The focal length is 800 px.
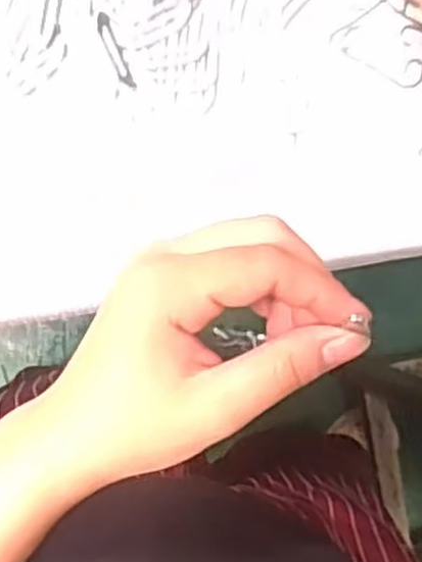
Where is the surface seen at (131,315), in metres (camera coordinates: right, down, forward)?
(-0.025, 0.011, 0.251)

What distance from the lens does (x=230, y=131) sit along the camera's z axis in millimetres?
426

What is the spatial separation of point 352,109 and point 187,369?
8.94 inches

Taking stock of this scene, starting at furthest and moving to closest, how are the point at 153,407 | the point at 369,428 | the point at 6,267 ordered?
the point at 369,428 → the point at 6,267 → the point at 153,407

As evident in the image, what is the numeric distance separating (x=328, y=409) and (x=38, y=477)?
1030mm

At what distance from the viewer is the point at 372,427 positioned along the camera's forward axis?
111.2cm

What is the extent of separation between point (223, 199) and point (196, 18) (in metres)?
0.091

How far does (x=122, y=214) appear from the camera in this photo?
41.8 centimetres

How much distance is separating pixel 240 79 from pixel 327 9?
54 millimetres

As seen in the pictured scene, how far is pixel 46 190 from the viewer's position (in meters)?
0.411

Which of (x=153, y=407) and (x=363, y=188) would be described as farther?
(x=363, y=188)

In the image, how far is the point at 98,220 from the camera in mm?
416

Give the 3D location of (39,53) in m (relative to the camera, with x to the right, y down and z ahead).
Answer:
(-0.087, -0.114, 0.407)

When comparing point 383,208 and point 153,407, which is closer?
point 153,407

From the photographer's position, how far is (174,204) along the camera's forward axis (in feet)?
1.388

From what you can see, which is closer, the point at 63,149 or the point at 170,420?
the point at 170,420

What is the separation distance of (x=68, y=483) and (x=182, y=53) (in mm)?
244

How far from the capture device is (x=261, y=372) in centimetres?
25.2

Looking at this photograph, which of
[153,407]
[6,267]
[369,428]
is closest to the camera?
[153,407]

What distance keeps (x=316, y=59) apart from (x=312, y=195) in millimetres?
68

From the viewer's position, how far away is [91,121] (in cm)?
41.1

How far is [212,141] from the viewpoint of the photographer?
0.425 m

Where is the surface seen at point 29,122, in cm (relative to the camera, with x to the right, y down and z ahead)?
(-9.3, -8.0, 40.8)
